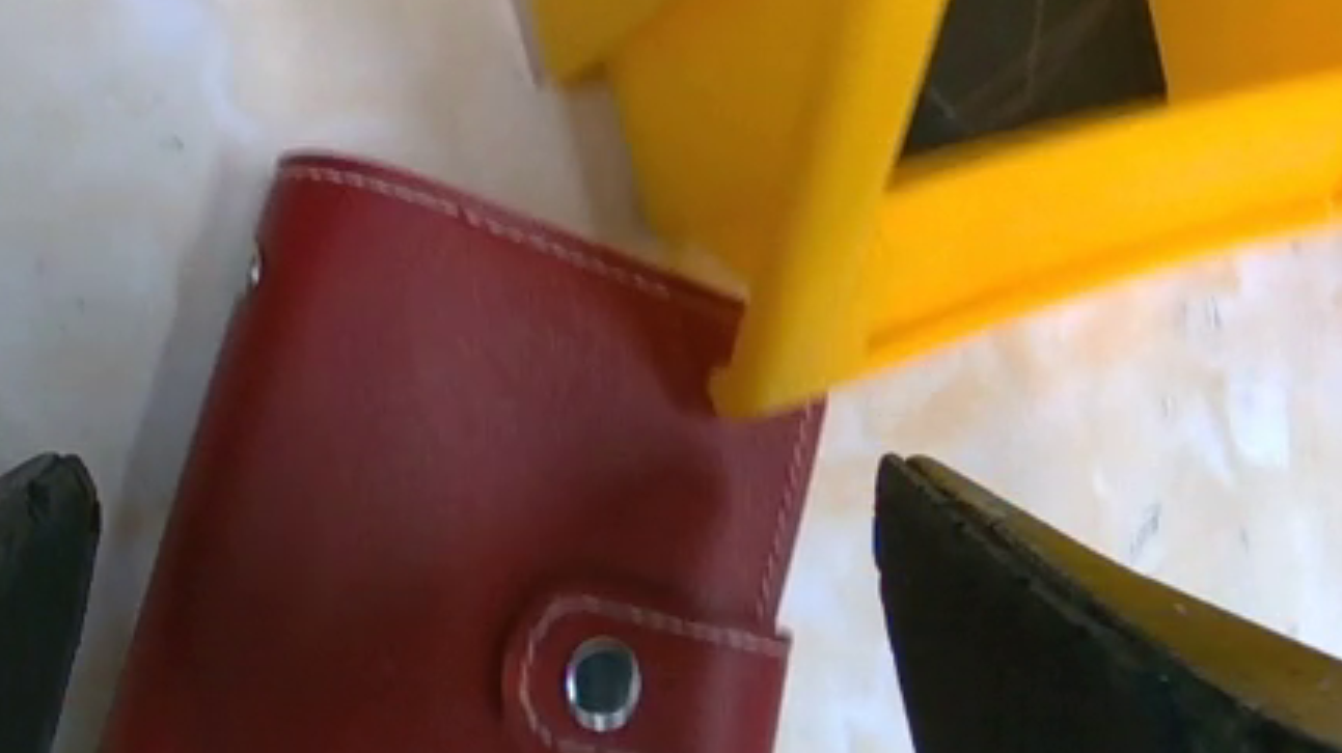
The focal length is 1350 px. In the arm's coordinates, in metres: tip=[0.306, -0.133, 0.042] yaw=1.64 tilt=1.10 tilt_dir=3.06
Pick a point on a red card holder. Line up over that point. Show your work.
Red card holder: at (434, 745)
Where the gripper would land: (463, 496)
Gap right in the image ≈ -0.003 m
Gap up in the image ≈ -0.028 m
Image right, in the arm's axes = (cos(yaw), sin(yaw)) = (cos(1.64), sin(1.64)) = (-0.069, 0.998)
Image up, in the arm's axes = (-sin(yaw), cos(yaw)) = (-0.998, -0.069)
Move = gap right · image right + gap up · image up = -0.003 · (-0.069, 0.998) + (-0.028) · (-0.998, -0.069) = (0.028, -0.001) m
Target = tip + move = (0.306, -0.133) + (0.028, -0.001) = (0.334, -0.134) m
Distance to move = √(0.028² + (-0.001)²) = 0.028 m
Lined up to begin with (within 0.02 m)? 0.028 ≥ 0.02, so no
